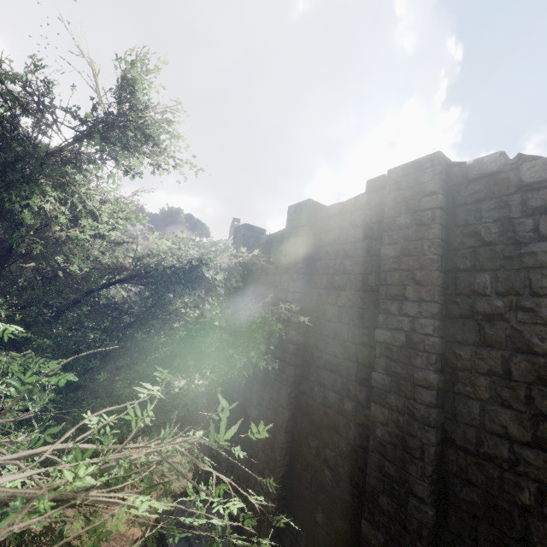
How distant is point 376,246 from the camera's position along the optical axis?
7.32 metres

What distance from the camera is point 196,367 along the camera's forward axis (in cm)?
379

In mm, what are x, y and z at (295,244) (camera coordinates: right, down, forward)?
(774, -1048, 9719)

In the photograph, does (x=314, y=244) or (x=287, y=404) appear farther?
(x=314, y=244)

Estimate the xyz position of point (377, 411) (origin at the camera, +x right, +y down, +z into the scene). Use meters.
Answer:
(2.27, 3.02, 5.99)

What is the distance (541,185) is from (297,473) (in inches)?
358

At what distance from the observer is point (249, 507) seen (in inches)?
356

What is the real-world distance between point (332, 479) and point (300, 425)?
1641mm

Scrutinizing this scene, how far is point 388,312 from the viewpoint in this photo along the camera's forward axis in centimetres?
624

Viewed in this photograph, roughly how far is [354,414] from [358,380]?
2.78ft

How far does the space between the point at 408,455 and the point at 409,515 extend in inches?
39.4

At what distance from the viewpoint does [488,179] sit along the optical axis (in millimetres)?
5445

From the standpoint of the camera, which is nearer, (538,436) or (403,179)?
(538,436)

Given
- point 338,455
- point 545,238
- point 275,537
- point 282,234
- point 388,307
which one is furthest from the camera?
point 282,234

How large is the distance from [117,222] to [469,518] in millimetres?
8724

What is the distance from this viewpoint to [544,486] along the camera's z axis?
4.07 meters

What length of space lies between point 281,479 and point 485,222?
874 centimetres

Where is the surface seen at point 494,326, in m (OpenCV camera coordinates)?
(3.98, 0.96, 4.92)

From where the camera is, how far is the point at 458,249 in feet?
18.5

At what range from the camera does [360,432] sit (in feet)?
21.9

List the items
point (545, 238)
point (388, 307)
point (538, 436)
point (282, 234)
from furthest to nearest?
point (282, 234) → point (388, 307) → point (545, 238) → point (538, 436)

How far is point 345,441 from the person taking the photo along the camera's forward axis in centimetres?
697

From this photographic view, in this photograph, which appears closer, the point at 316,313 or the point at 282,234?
the point at 316,313
